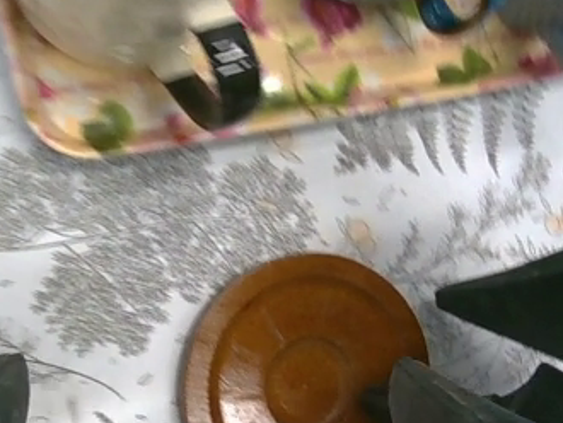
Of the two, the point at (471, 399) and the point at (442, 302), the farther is the point at (442, 302).
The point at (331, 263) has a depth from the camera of twenty-eight centimetres.
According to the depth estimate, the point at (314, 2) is thirty centimetres from the camera.
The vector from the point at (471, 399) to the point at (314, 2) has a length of twenty-two centimetres.
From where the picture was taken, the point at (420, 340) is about twenty-nine centimetres away.
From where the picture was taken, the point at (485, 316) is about twenty-eight centimetres away.
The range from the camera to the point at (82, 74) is twenty-six centimetres.
